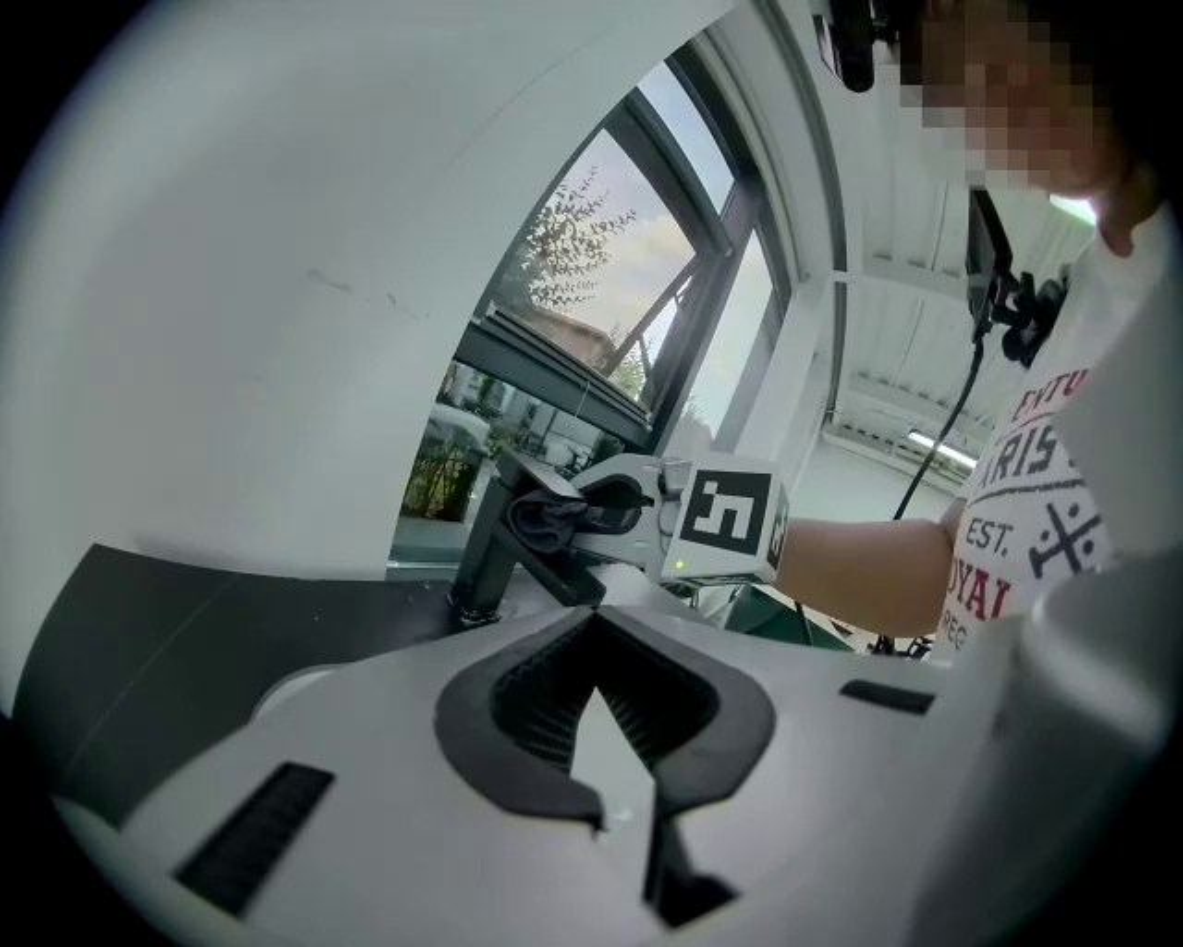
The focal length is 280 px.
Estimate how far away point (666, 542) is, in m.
0.202
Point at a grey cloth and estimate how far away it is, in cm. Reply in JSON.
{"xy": [544, 520], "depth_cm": 23.2}
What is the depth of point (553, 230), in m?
0.574
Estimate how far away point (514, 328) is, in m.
0.544
